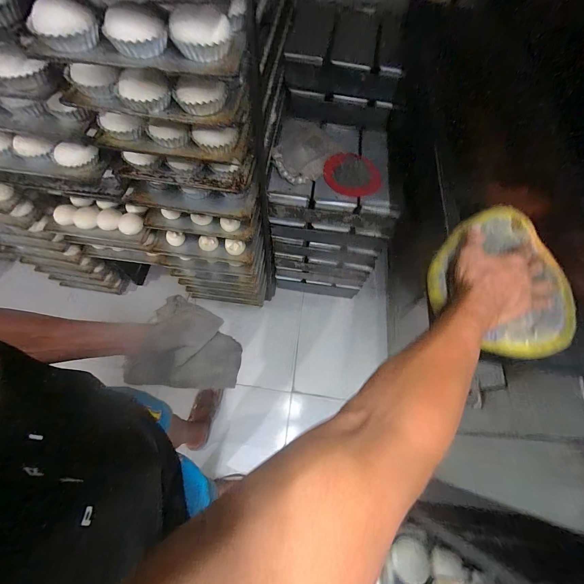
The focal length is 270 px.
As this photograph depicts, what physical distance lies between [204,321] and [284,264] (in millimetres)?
684

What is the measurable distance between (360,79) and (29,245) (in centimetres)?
129.6

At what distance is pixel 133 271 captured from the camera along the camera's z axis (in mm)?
1373

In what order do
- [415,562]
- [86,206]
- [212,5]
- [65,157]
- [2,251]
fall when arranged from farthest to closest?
[2,251], [86,206], [415,562], [65,157], [212,5]

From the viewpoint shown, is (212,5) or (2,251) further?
(2,251)

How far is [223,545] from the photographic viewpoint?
0.110 m

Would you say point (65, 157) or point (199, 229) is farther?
point (199, 229)

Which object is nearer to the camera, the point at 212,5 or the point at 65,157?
the point at 212,5

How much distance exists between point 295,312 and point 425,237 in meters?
0.739

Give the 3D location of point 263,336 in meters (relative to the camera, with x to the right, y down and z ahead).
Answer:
(-0.146, 0.230, 1.406)

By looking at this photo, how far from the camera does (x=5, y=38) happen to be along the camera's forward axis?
0.446 m

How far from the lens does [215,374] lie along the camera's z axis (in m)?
0.546

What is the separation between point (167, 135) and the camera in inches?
22.00

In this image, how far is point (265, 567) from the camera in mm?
107

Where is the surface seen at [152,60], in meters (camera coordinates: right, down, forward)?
(-0.223, -0.370, 0.431)

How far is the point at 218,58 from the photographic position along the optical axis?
424 mm

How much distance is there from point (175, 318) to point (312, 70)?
2.835 feet

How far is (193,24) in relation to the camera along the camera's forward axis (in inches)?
15.70

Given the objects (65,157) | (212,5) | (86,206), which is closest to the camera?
(212,5)

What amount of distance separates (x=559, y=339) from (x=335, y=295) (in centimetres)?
106.3

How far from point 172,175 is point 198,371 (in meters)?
0.471

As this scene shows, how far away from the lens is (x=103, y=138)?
0.559 meters

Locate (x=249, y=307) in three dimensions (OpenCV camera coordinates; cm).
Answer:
(-22.5, 8.2, 143.0)
